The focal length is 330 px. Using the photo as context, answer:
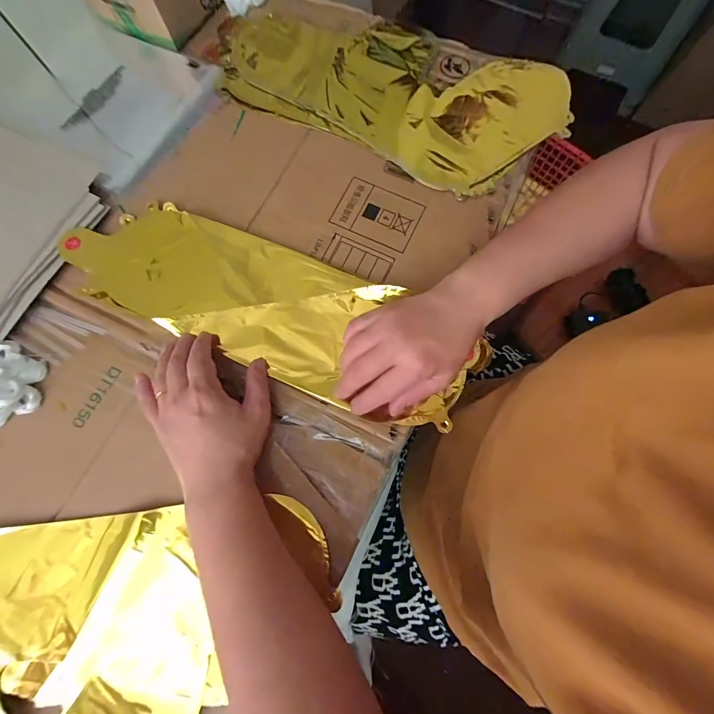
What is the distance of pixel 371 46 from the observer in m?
0.429

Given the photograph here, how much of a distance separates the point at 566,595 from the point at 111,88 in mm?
682

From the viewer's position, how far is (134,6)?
40.7cm

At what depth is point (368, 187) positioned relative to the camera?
0.375 metres

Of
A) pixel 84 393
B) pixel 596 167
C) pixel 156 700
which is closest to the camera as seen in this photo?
pixel 156 700

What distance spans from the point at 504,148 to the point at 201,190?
1.170 feet

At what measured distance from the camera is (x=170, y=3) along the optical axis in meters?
0.408

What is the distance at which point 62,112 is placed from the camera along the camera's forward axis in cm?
45.8

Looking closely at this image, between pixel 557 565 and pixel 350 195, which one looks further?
pixel 350 195

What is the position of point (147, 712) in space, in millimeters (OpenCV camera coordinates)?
(-162, 274, 255)

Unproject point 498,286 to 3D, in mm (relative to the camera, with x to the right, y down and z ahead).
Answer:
(119, -60, 279)

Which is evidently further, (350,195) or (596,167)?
(350,195)

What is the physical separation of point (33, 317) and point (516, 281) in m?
0.477

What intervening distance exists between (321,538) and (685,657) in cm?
23.2

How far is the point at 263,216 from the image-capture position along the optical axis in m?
0.369

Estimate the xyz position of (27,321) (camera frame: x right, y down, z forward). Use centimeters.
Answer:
(-34.1, -3.7, 34.3)

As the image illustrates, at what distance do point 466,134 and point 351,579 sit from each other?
0.595 metres

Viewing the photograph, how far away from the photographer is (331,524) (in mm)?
296

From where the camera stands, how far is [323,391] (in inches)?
12.54

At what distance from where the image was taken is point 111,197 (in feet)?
1.241

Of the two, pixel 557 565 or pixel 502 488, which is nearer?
pixel 557 565

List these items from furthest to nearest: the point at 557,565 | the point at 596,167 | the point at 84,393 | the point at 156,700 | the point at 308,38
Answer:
the point at 308,38
the point at 84,393
the point at 596,167
the point at 156,700
the point at 557,565

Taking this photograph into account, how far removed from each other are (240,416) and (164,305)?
157mm
